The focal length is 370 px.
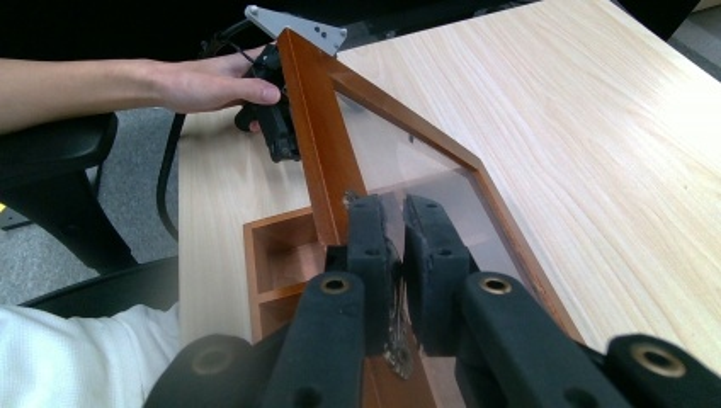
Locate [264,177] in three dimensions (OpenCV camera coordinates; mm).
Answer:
(-101, -27, 392)

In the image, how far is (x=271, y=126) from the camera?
33.6 centimetres

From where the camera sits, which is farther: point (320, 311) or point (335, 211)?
point (335, 211)

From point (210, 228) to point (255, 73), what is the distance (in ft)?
0.508

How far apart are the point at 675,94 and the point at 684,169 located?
0.108 m

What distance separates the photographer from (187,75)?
0.337m

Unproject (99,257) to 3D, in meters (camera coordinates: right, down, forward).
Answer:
(-0.360, 0.075, 0.507)

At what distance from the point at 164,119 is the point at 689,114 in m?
1.532

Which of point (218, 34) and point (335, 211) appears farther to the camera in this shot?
point (218, 34)

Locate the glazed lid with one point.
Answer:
[386,135]

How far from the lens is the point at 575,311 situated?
290 millimetres

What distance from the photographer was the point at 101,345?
0.363 meters

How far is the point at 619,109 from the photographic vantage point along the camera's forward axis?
1.305ft

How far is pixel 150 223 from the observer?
3.820 ft

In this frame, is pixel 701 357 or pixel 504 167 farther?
pixel 504 167

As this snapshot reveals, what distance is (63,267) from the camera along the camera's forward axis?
1.093 meters

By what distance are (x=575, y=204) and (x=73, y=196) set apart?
532 millimetres

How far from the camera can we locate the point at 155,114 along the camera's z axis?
1.443m
